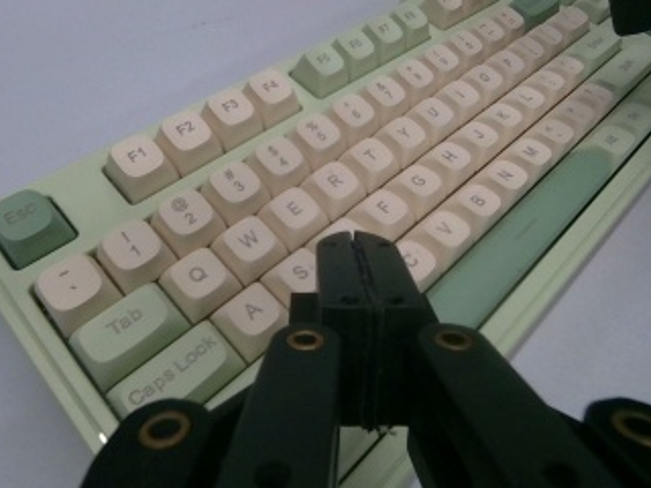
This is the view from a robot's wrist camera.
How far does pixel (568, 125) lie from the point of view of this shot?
The distance from the camera to pixel (568, 125) is 18.9 centimetres.
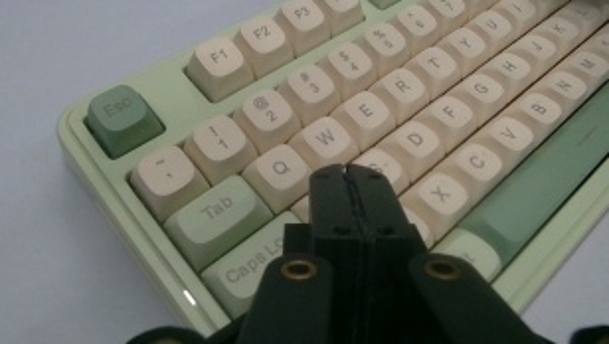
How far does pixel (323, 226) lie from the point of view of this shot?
The distance from the camera to pixel (323, 226) is 7.8 centimetres.
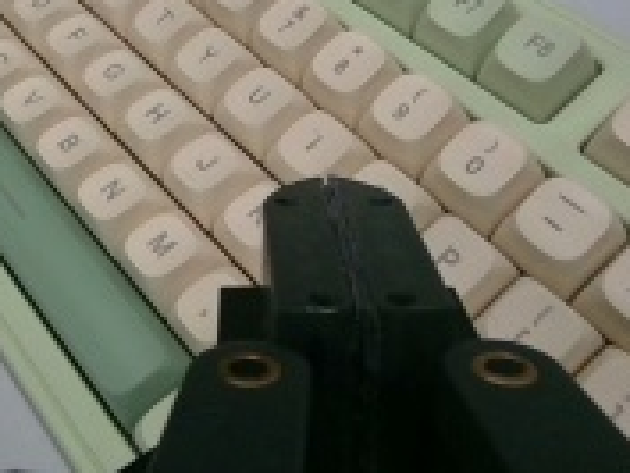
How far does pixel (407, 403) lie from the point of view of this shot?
The distance from the camera to pixel (407, 403) is 7.7 centimetres.
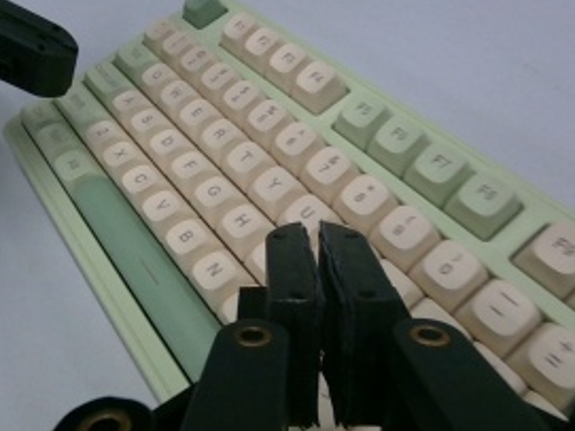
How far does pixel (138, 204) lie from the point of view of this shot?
The distance from the camera to pixel (138, 204) is 18.4 centimetres.
